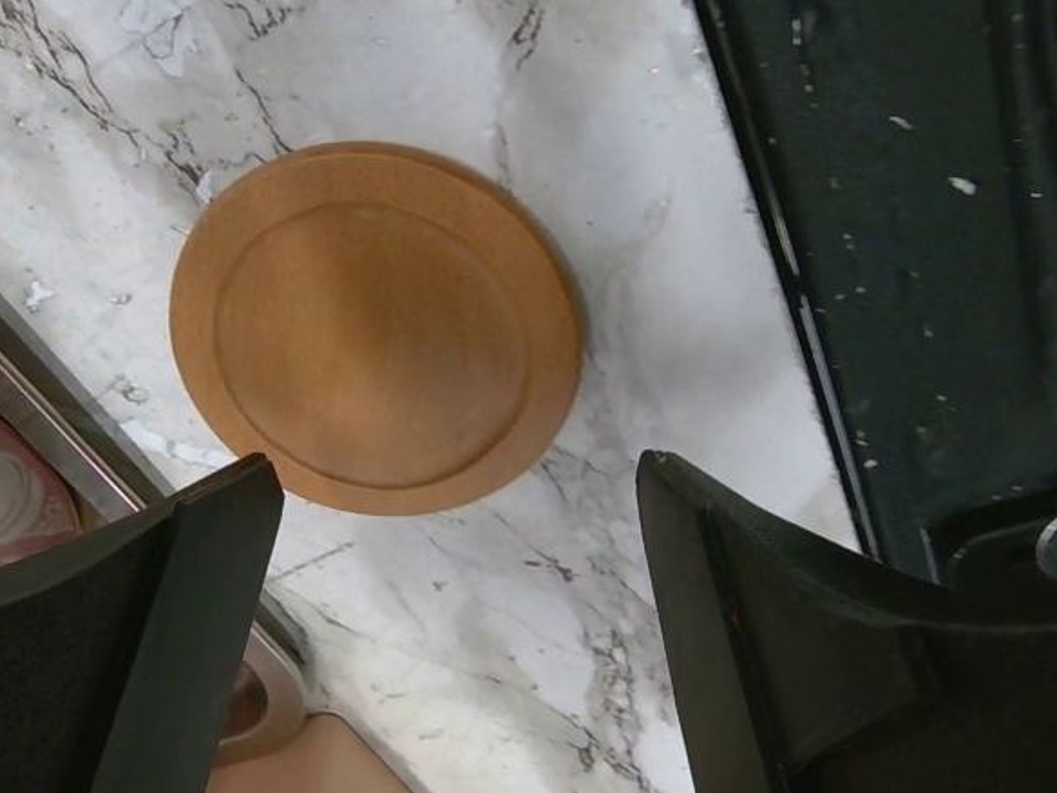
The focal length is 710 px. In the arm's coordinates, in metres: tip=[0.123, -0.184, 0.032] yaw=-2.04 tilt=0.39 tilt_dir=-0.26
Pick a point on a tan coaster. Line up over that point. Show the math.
Tan coaster: pixel (379, 334)
Where the gripper would land: (465, 429)
Gap right in the picture ≈ -0.018 m
Gap up in the picture ≈ 0.024 m
Picture right, in the arm's axes = (cos(yaw), sin(yaw)) = (cos(-2.04), sin(-2.04)) = (-0.452, -0.892)
Picture up, in the arm's axes = (-sin(yaw), cos(yaw)) = (0.892, -0.452)
Move = gap right × picture right + gap up × picture up = -0.018 × (-0.452, -0.892) + 0.024 × (0.892, -0.452) = (0.030, 0.005) m
Goal = tip + move = (0.123, -0.184) + (0.030, 0.005) = (0.153, -0.179) m
Length of the move = √(0.030² + 0.005²) = 0.030 m
Lined up to begin with (within 0.02 m)? 0.030 ≥ 0.02, so no
